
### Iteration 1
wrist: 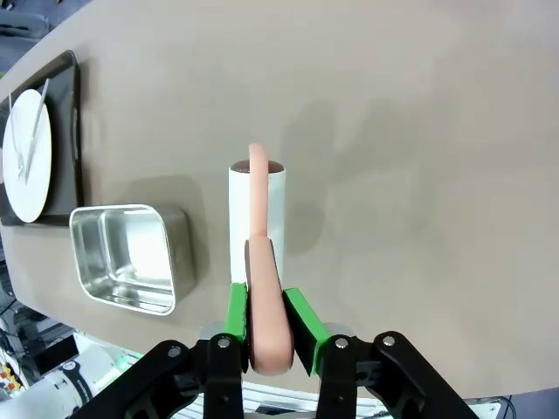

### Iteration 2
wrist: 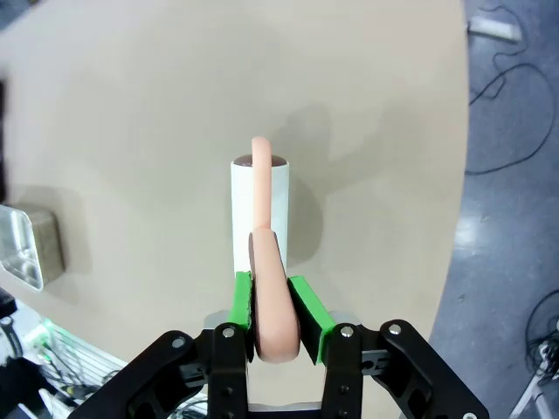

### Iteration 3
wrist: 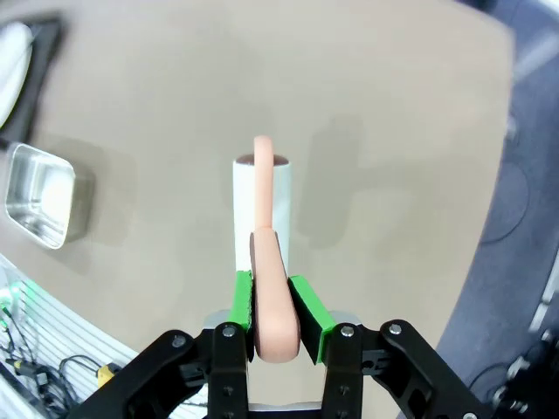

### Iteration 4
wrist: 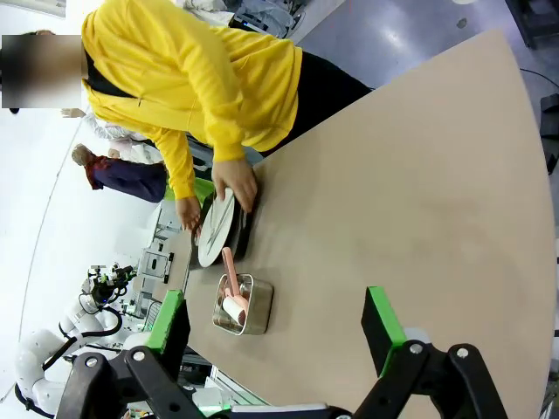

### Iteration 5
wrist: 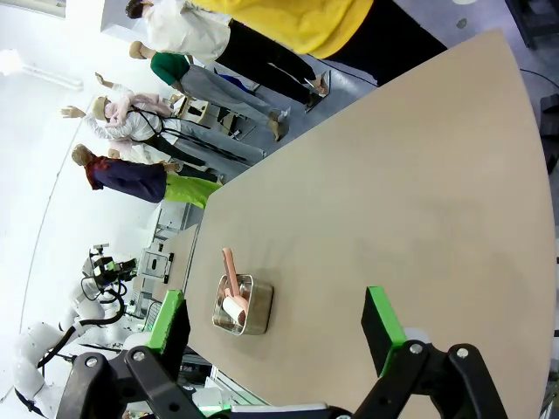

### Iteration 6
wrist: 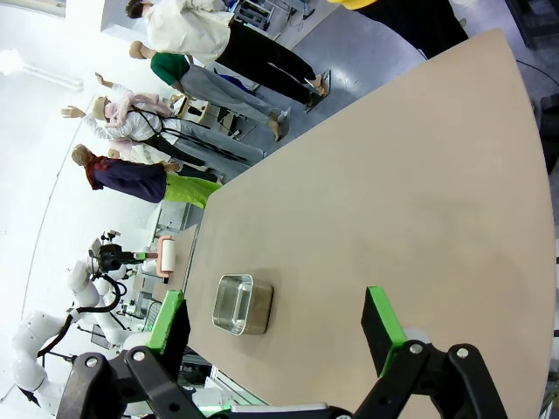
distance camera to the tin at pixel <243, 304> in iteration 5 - 25.3 inches.
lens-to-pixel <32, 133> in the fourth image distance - 111.8 inches.
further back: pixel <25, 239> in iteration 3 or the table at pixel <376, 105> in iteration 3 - Pixel <25, 239> in iteration 3.
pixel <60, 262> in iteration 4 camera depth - 116.5 inches.
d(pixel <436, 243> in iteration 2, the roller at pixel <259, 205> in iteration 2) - 6.6 inches.
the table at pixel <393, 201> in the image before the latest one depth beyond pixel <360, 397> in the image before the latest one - 2.9 inches.
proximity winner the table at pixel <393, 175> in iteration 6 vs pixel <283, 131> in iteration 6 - The table at pixel <393, 175> in iteration 6.
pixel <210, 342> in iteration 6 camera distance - 32.8 inches.
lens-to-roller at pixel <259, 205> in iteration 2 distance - 7.6 inches.
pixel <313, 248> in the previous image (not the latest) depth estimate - 22.6 inches.
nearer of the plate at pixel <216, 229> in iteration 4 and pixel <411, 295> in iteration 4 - Pixel <411, 295> in iteration 4.
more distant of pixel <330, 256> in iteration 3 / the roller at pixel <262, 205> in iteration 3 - Pixel <330, 256> in iteration 3.
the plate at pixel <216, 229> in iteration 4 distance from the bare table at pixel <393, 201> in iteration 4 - 27.1 inches.
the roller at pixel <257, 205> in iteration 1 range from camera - 7.4 inches.
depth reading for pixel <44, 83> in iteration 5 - 115.2 inches.
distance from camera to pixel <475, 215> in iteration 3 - 12.8 inches.
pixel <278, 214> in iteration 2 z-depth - 8.6 inches.
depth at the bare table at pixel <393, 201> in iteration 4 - 17.4 inches.
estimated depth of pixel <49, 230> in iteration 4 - 114.7 inches.
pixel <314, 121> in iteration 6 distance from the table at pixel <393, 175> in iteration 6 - 83.8 inches.
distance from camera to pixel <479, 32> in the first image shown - 8.5 inches.
